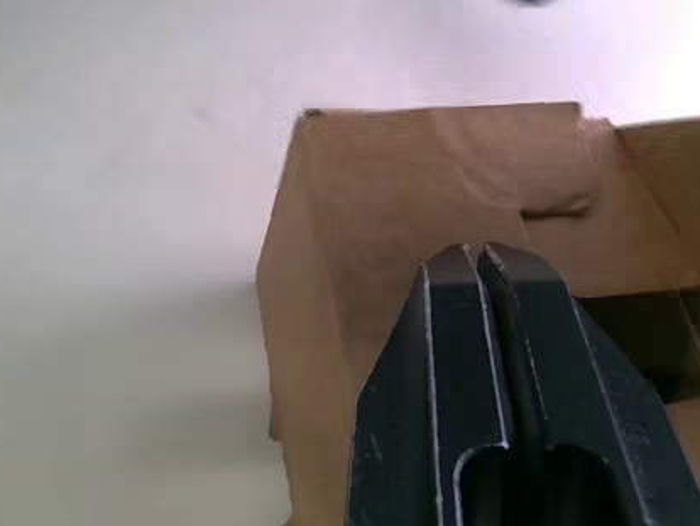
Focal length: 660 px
closer one (the spot at pixel 514,337, the spot at pixel 4,127) = the spot at pixel 514,337
the spot at pixel 234,496 camera range = 13 centimetres
sensor-to-spot at pixel 293,317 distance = 12 centimetres
the spot at pixel 384,76 camera distance = 19 centimetres
the spot at pixel 678,171 distance to camera = 11 centimetres
the spot at pixel 31,80 distance from viewpoint = 17 centimetres
